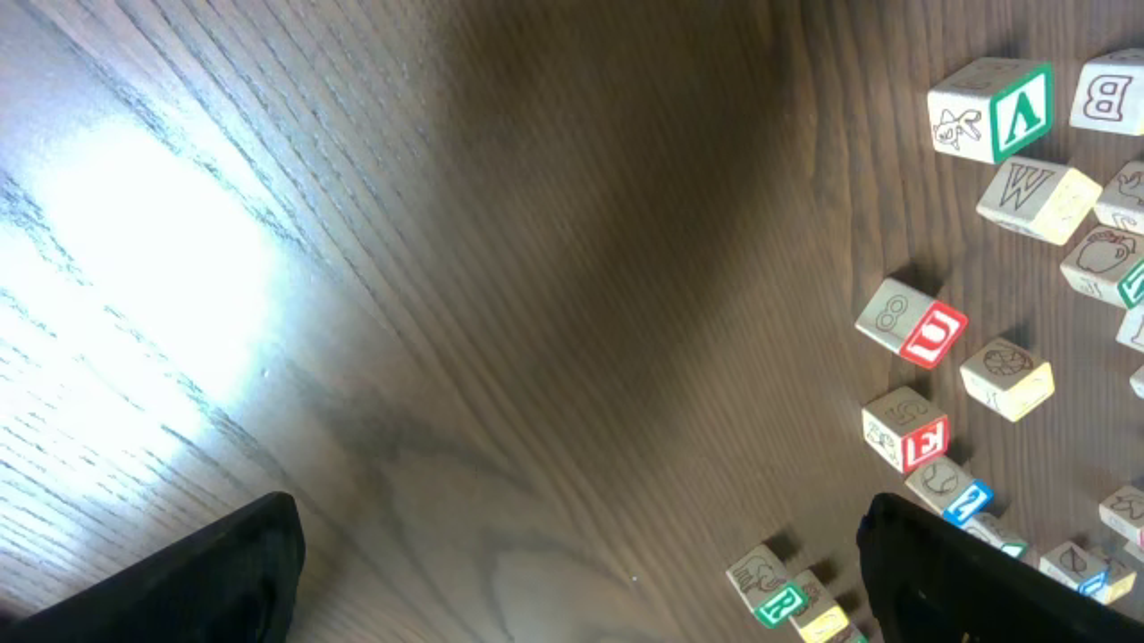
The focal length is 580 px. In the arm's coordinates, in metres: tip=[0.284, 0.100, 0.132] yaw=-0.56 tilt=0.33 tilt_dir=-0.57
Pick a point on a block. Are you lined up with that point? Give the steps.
Block: pixel (991, 104)
Going straight down, the gripper lands at: (449, 249)
Error right in the picture ≈ 0.211 m
Error up in the picture ≈ 0.051 m
Picture right, in the arm's axes = (cos(yaw), sin(yaw)) = (cos(-0.56), sin(-0.56)) = (0.847, -0.531)
Picture up, in the arm's axes = (-sin(yaw), cos(yaw)) = (0.531, 0.847)
Move = error right × picture right + error up × picture up = 0.211 × (0.847, -0.531) + 0.051 × (0.531, 0.847) = (0.206, -0.069) m
New position = tip + move = (0.284, 0.100) + (0.206, -0.069) = (0.490, 0.031) m
Distance to move = √(0.206² + (-0.069)²) = 0.217 m
Lined up (within 0.02 m)? 0.217 ≥ 0.02, so no
